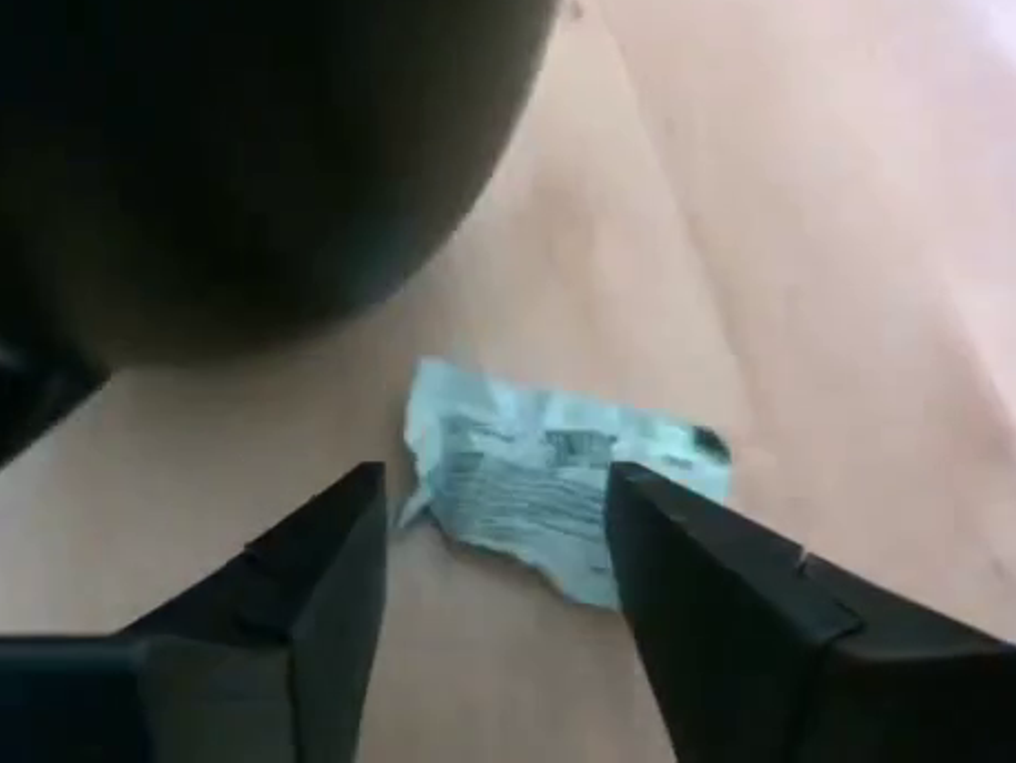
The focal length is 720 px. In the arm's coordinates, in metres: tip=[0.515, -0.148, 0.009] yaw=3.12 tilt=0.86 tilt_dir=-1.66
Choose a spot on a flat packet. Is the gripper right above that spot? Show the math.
Flat packet: pixel (566, 480)
Going straight down, the gripper lands at: (492, 494)
Offset right in the image: about 0.012 m
Offset up in the image: about 0.003 m
Image right, in the arm's axes = (cos(yaw), sin(yaw)) = (cos(3.12), sin(3.12)) = (-1.000, 0.022)
Image up, in the arm's axes = (-sin(yaw), cos(yaw)) = (-0.022, -1.000)
Move = offset right * image right + offset up * image up = 0.012 * (-1.000, 0.022) + 0.003 * (-0.022, -1.000) = (-0.012, -0.003) m
New position = tip + move = (0.515, -0.148) + (-0.012, -0.003) = (0.503, -0.151) m
Length of the move = sqrt((-0.012)^2 + (-0.003)^2) = 0.012 m
Lined up (within 0.02 m)? 0.012 < 0.02, so yes
